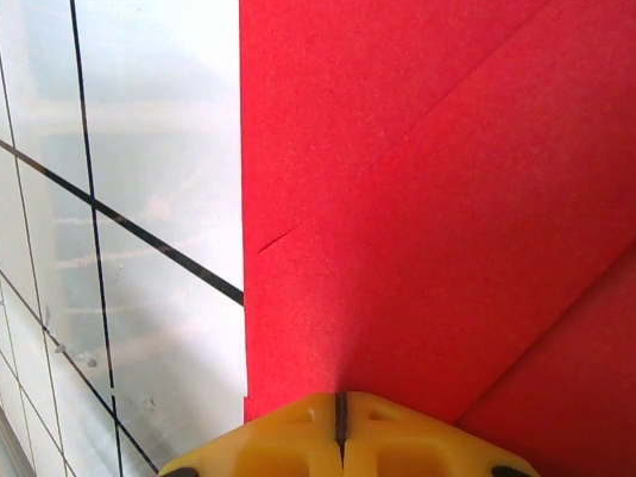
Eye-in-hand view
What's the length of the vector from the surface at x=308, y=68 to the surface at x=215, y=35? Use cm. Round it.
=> 3
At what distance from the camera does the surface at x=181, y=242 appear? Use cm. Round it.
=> 13
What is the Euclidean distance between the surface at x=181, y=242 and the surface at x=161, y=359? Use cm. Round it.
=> 5
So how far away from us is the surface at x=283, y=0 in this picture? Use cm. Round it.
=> 8
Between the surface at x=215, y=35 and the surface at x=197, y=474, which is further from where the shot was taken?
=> surface at x=215, y=35
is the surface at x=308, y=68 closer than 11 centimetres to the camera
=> Yep.
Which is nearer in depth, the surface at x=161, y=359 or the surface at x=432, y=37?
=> surface at x=432, y=37
